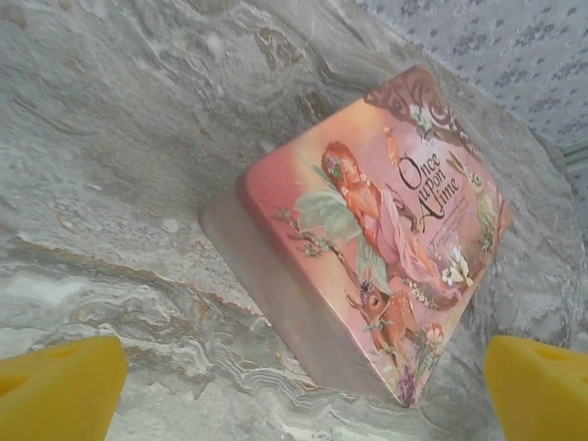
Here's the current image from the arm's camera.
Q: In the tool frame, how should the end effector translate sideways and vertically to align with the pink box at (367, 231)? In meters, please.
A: right by 0.043; down by 0.037
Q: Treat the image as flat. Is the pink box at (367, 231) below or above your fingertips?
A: above
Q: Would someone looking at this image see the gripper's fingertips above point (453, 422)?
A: yes
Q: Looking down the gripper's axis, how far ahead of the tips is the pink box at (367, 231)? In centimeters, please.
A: 14.4
